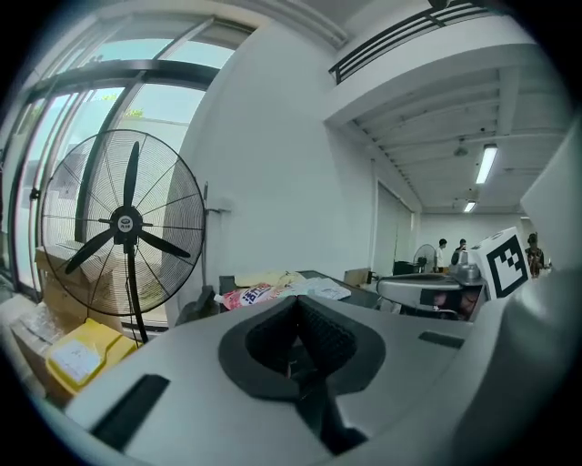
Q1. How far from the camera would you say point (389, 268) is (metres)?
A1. Approx. 2.80 meters

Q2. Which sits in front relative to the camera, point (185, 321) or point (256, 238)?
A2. Point (185, 321)

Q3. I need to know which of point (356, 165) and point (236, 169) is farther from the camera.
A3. Point (356, 165)

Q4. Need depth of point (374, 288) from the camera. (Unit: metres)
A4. Approx. 1.47 meters

